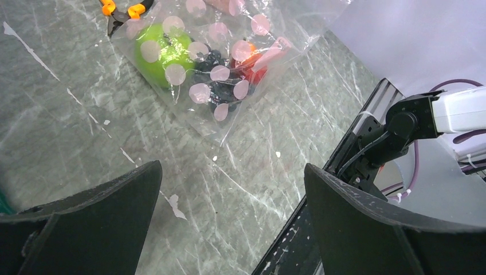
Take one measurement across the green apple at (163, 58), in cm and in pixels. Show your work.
True size ≈ 7.8 cm
Endpoints: (160, 24), (167, 86)
Apparent size = √((167 − 160)² + (86 − 24)²) = 62 px
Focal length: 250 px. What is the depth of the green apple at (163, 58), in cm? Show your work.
Distance = focal length × true size / apparent size = 250 × 7.8 / 62 = 31.5 cm
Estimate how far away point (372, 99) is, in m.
0.584
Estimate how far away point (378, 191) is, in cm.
44.4
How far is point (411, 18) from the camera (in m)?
0.548
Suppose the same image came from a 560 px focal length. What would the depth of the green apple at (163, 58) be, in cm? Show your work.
Distance = focal length × true size / apparent size = 560 × 7.8 / 62 = 70.5 cm
